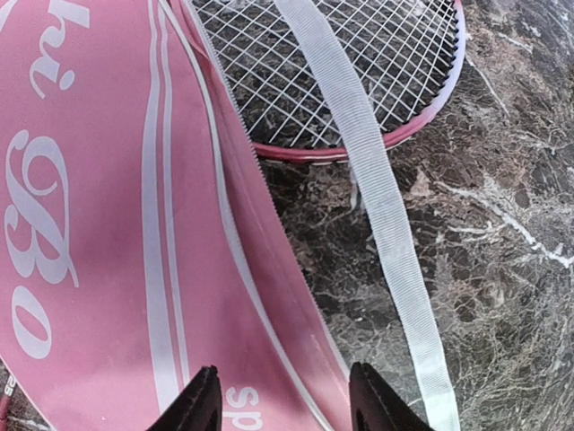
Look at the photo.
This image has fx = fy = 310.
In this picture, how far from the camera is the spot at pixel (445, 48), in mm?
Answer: Estimated at 150 millimetres.
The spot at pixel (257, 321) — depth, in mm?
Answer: I'd say 122 millimetres.
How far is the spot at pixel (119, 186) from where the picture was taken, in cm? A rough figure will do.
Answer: Approximately 12 centimetres.
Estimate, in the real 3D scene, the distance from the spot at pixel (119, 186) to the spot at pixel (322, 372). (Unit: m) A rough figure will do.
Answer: It comes to 0.12 metres.
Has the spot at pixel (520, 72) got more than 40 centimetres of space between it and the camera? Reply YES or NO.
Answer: NO.
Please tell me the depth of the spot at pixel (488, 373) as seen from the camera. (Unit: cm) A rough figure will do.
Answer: Estimated at 15 centimetres.
